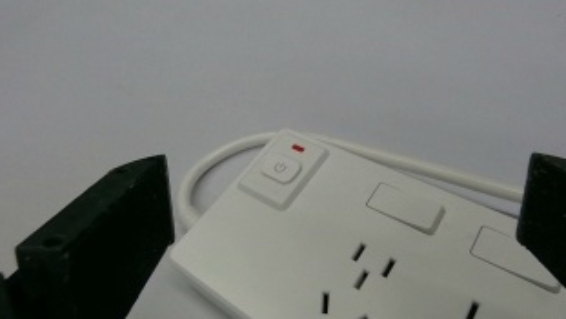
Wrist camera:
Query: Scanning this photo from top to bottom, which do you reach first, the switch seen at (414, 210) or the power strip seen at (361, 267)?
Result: the switch
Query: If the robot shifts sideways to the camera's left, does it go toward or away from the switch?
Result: away from
